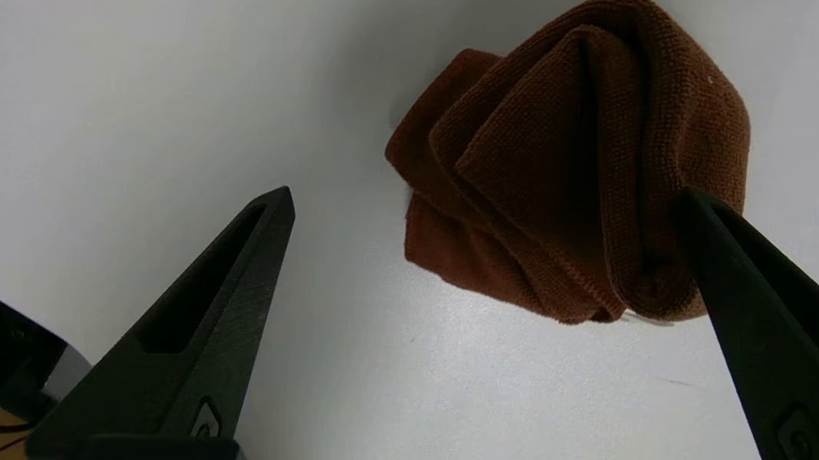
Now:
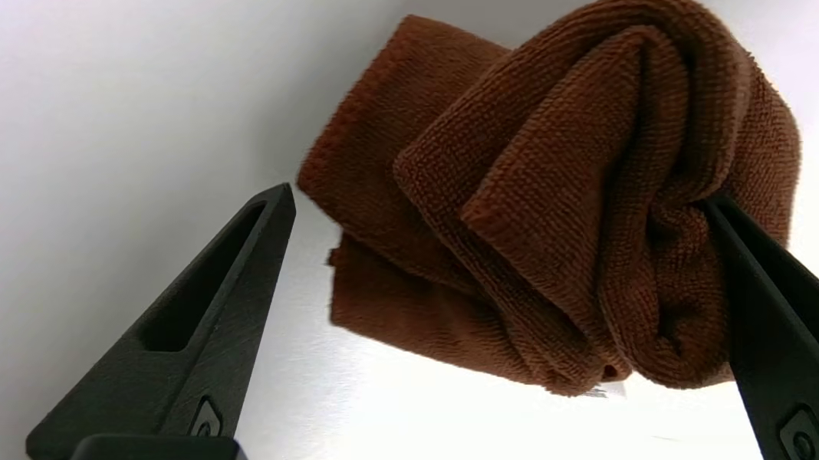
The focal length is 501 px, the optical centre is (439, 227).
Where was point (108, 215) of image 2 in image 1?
hidden
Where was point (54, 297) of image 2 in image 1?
hidden
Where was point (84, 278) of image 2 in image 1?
hidden
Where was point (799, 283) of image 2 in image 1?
on the gripper
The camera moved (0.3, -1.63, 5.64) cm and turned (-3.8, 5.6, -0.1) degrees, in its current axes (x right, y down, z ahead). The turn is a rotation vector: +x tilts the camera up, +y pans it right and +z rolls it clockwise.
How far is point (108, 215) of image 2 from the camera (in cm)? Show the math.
Match in image 1: hidden, so can't triangulate
Estimated depth ≈ 15.3 cm
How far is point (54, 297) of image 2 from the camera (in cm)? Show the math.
Match in image 1: hidden, so can't triangulate
Estimated depth ≈ 15.8 cm
